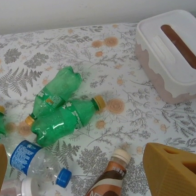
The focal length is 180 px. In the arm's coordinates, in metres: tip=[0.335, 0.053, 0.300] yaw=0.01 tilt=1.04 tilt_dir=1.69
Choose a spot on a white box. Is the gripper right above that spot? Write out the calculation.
White box: at (177, 52)
Going straight down, the gripper lands at: (100, 185)
Gap right in the picture ≈ 0.173 m
Gap up in the picture ≈ 0.227 m
Picture right, in the arm's axes = (cos(yaw), sin(yaw)) = (cos(0.01), sin(0.01)) = (1.000, 0.010)
Picture up, in the arm's axes = (-sin(yaw), cos(yaw)) = (-0.010, 1.000)
Move = gap right × picture right + gap up × picture up = 0.173 × (1.000, 0.010) + 0.227 × (-0.010, 1.000) = (0.171, 0.229) m
New position = tip + move = (0.335, 0.053) + (0.171, 0.229) = (0.506, 0.282) m
Length of the move = √(0.171² + 0.229²) = 0.286 m
Lined up (within 0.02 m)? 0.286 ≥ 0.02, so no
